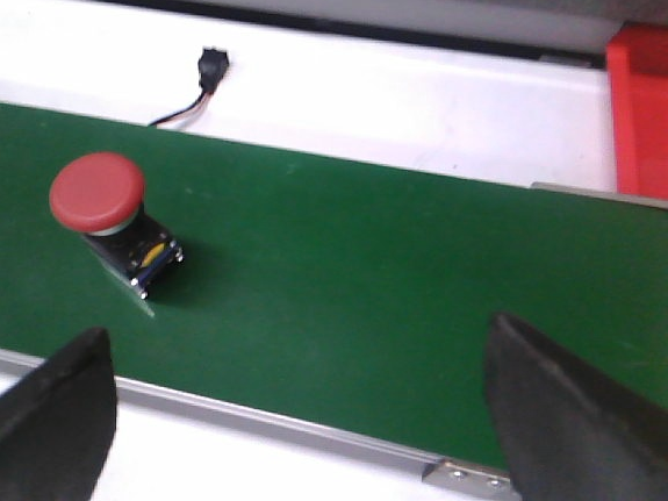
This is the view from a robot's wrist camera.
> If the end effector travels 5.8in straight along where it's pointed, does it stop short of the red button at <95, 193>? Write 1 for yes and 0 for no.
0
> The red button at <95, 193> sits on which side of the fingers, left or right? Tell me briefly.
Left!
